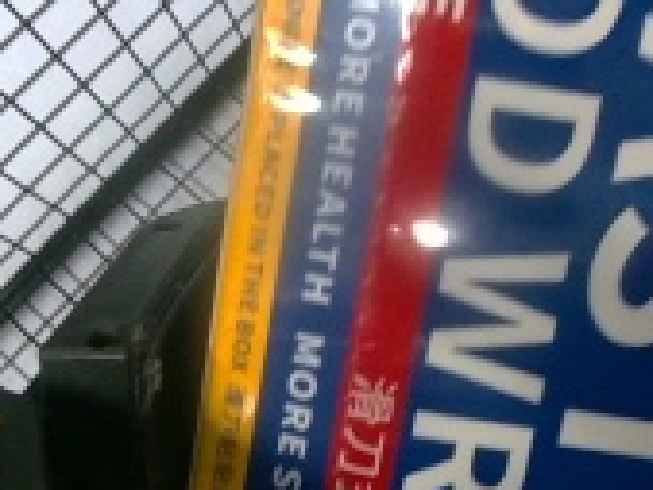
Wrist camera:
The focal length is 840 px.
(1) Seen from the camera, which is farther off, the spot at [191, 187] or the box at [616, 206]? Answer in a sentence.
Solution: Checking the spot at [191, 187] against the box at [616, 206], the farther from the camera turns out to be the spot at [191, 187].
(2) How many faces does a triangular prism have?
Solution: five
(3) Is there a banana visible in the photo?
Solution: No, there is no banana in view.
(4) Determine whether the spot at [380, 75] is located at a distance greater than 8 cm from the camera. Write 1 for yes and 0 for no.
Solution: 0
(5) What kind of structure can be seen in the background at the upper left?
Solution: It is a dark wire grid, with a pale area showing through it.
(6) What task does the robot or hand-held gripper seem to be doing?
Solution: handling a packaged product
